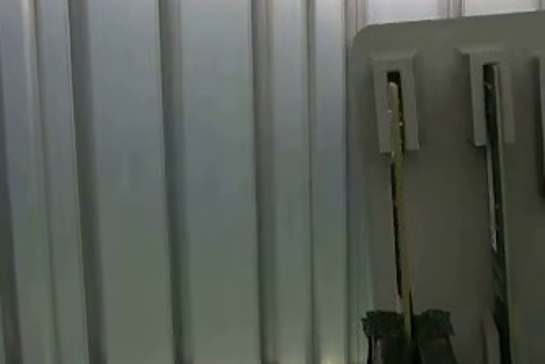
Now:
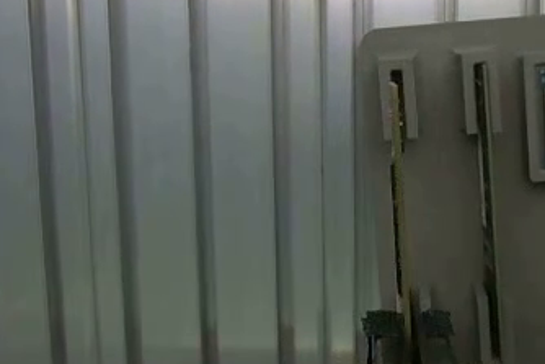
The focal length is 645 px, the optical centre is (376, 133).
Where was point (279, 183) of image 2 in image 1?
[262, 200]
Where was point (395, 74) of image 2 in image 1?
[393, 75]
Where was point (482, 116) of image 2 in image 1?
[492, 124]
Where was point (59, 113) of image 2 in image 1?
[14, 121]
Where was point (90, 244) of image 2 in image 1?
[50, 267]
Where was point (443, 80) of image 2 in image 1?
[447, 84]
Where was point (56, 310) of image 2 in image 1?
[12, 342]
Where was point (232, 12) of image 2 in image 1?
[208, 4]
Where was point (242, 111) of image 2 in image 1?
[219, 119]
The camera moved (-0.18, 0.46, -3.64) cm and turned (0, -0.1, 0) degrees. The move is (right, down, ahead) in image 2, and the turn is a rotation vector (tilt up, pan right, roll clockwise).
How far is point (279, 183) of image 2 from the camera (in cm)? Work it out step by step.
Same point in image 1: (262, 200)
Lens distortion: small
Without the rotation = (262, 200) rotated by (0, 0.1, 0) degrees = (263, 200)
Parallax in y = 200 - 183 = 17 px
Pixels from centre = 200 - 133 = 67 px
Depth = (focal length · move down - pixels from centre · move ahead) / parallax = (645 · 0.46 - 67 · (-3.64)) / 17 = (296.7 - (-243.88)) / 17 = 540.58 / 17 = 31.8 cm
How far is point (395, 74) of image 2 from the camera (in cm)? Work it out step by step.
Same point in image 1: (393, 75)
Lens distortion: small
Without the rotation = (393, 75) rotated by (0, 0.1, 0) degrees = (394, 75)
Parallax in x = 394 - 395 = -1 px, too small to triangulate
Estimated depth ≈ 28.4 cm
